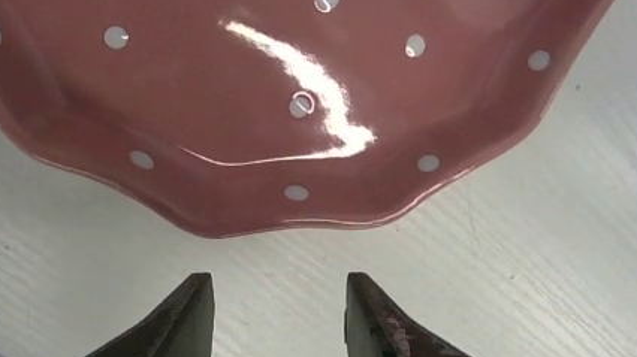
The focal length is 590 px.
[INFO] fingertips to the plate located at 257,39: 6.9 cm
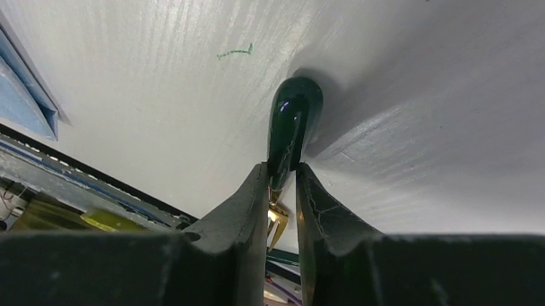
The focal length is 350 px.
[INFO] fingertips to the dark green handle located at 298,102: 5.6 cm
